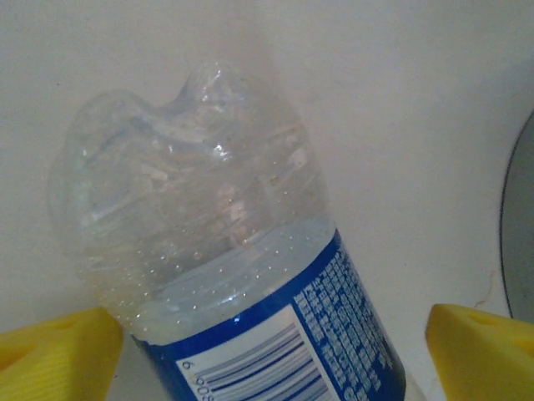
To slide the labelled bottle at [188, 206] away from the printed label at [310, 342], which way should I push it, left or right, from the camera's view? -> left
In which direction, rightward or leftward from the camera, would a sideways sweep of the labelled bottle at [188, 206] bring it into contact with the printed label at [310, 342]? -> rightward
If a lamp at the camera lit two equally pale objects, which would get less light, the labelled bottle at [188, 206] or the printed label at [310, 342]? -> the labelled bottle
